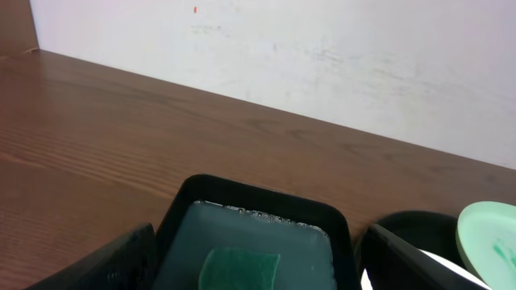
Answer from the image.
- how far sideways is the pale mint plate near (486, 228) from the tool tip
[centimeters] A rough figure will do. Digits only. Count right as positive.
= 31
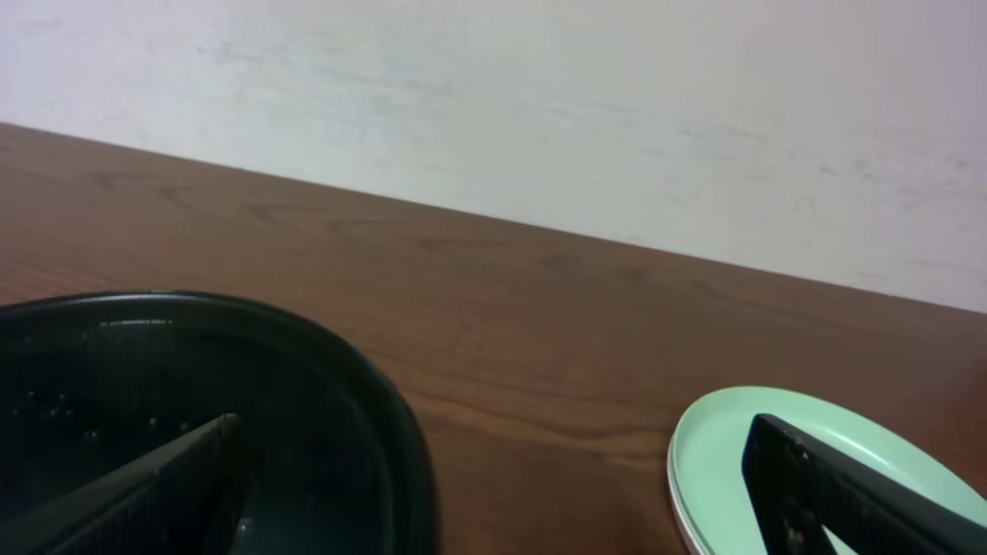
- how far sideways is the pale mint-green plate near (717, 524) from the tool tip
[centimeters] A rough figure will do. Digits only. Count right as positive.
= 13
